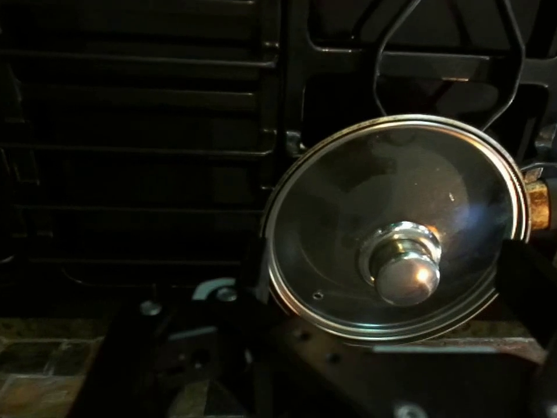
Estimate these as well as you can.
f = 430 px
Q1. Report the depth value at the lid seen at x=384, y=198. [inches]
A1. 12 in.

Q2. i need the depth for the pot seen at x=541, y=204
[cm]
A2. 30 cm.

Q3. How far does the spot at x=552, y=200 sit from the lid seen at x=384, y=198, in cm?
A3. 12 cm.

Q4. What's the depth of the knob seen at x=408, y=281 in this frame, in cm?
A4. 27 cm.

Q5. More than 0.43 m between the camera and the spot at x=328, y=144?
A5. No.

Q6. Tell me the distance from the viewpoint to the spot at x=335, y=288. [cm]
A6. 34 cm.

